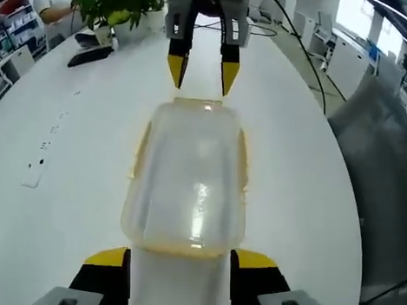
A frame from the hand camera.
Between pixel column 225, row 85 and pixel column 96, row 35, what's closest to the camera?
Pixel column 225, row 85, it seems.
How far is the white table located at column 37, row 236 from where the picture was taken?
Roughly 165 mm.
What's the distance between pixel column 225, row 85 and the white table located at column 37, row 236?
Roughly 346 mm.
Which sits further from the lens, pixel column 317, row 160 or pixel column 314, row 239?
The more distant is pixel column 317, row 160.
Check which of pixel column 277, row 24 and pixel column 237, row 224 is farther from the camera.
It's pixel column 277, row 24.
does the camera sit more than 600 mm from pixel column 102, row 188
Yes or no?
no
